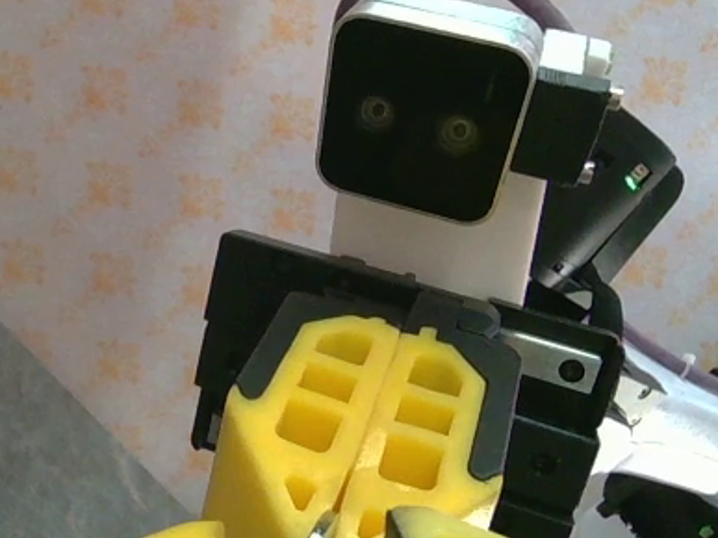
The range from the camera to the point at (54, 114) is 71.0 centimetres.
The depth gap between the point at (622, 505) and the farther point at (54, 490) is 8.9 centimetres.
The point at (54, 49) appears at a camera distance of 69.8 centimetres.
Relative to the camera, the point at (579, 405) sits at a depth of 18.1 centimetres.
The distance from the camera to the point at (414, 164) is 16.1 centimetres.
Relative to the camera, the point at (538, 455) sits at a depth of 18.0 centimetres.
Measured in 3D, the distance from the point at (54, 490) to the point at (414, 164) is 53.4 centimetres.
